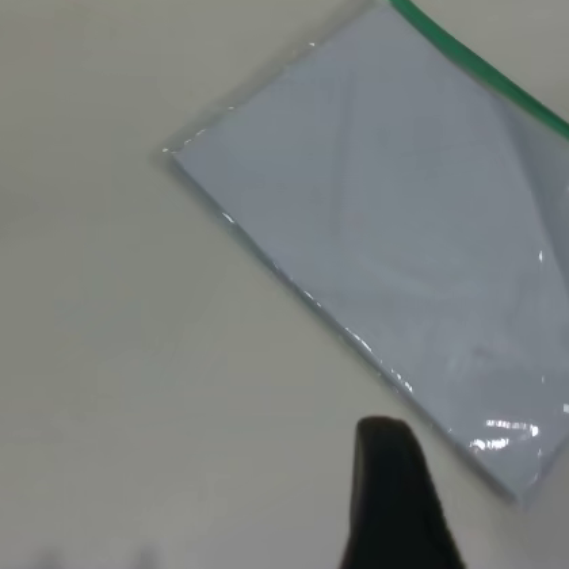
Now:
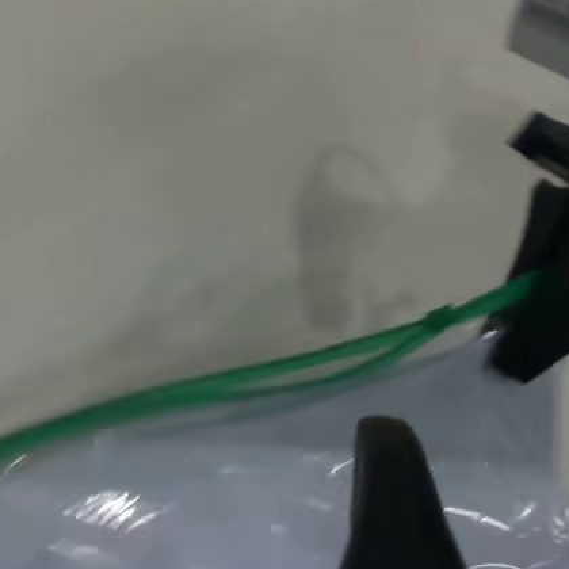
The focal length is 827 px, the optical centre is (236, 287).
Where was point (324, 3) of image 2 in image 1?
[556, 29]
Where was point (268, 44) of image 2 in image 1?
[501, 45]
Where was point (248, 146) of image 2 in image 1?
[459, 111]
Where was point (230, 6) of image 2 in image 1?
[480, 10]
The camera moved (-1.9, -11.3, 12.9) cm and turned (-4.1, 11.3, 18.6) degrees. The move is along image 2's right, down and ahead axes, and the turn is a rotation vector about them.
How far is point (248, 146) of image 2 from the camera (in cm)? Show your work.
Match in image 1: (459, 111)
Lens distortion: small
With the camera's turn undone = (459, 111) rotated by (4.1, -11.3, -18.6) degrees = (220, 18)
Parallax in y = 18 - 146 = -128 px
Pixels from centre = 18 - 287 = -269 px
Depth = (focal length · move down - pixels from centre · move ahead) / parallax = (827 · (-11.3) - (-269) · 12.9) / (-128) = (-9345.1 - (-3470.1)) / (-128) = -5875 / (-128) = 45.9 cm
